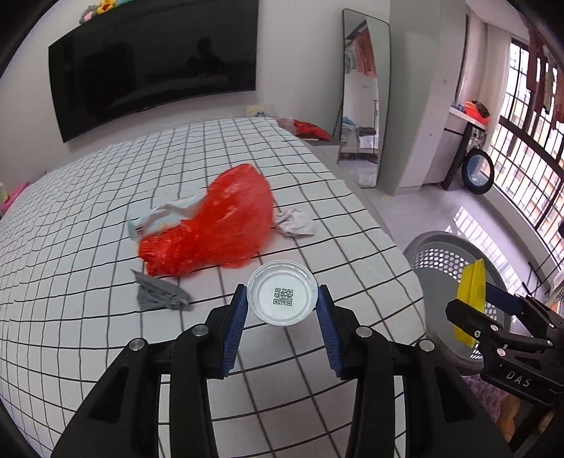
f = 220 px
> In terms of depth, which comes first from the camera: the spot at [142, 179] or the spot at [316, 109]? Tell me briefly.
Should be the spot at [142, 179].
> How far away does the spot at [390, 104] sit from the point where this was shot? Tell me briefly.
Maybe 1317 mm.
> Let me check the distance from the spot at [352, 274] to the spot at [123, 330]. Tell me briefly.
The distance is about 254 mm.
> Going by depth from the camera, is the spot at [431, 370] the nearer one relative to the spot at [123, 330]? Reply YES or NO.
YES
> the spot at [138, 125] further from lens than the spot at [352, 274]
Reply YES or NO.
YES
